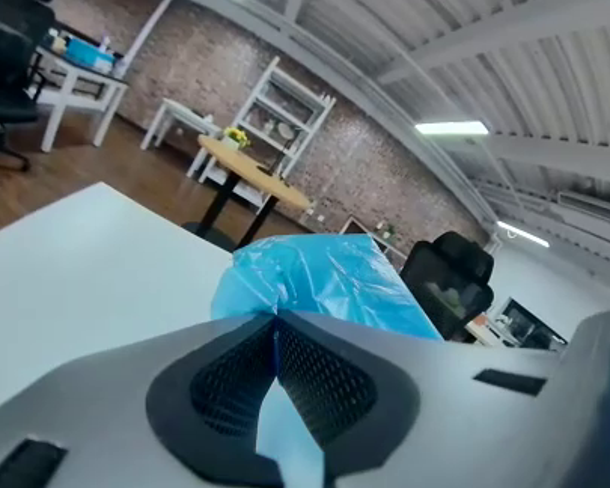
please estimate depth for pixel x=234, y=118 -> I'd estimate 3.06 m.
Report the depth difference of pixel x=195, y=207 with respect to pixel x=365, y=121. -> Just about -1.42 m.
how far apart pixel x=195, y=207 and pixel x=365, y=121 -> It's about 3.19 m.
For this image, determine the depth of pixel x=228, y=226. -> Looks like 2.35 m.
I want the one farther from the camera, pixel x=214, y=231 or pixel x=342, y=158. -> Pixel x=342, y=158 is further.
